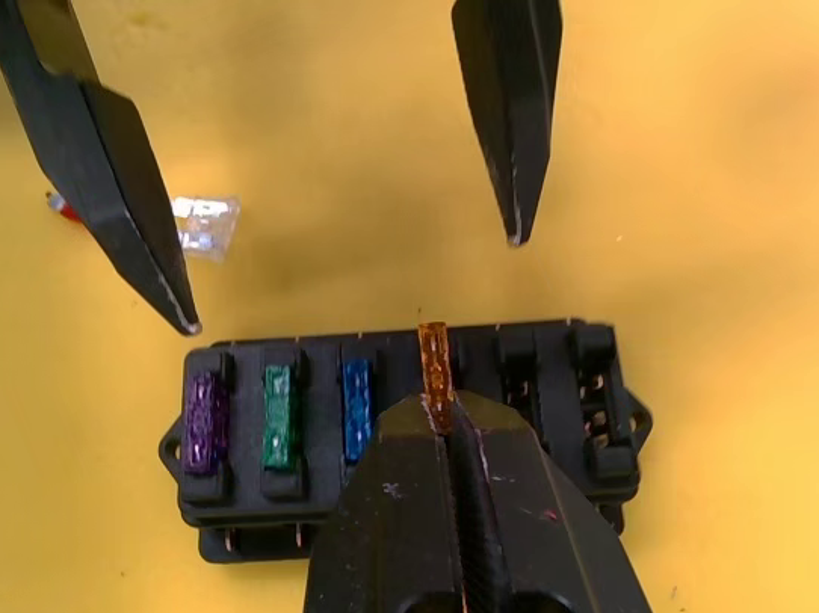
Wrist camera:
Pulling the purple fuse seen at (x=207, y=406) toward the side edge of the photo it's closest to: right or left?
left
Cutting the print down the middle and keeping only the left piece, would you still have most of the green fuse seen at (x=281, y=437)?
yes
Splitting the image with a vertical line between the purple fuse seen at (x=207, y=406) and the blue fuse seen at (x=358, y=370), is the blue fuse seen at (x=358, y=370) in the right or left part?
right
If the orange fuse seen at (x=435, y=355) were in the middle of the frame, which direction, right or left, would the camera turn to put the green fuse seen at (x=281, y=437) there instead?
left
